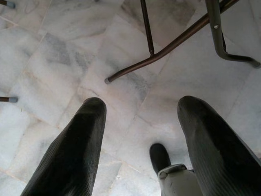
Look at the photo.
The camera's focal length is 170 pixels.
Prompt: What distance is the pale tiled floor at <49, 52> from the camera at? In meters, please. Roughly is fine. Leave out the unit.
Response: 0.76

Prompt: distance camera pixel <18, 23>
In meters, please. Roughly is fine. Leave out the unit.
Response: 0.81

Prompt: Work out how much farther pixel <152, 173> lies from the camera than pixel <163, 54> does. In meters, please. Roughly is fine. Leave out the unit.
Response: 0.12

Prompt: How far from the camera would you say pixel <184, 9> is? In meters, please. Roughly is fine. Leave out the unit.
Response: 0.75

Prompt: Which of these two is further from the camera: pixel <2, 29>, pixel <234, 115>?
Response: pixel <2, 29>

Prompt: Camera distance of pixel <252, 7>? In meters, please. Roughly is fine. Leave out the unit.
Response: 0.73

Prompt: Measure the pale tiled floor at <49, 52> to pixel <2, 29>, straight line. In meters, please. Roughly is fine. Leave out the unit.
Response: 0.29

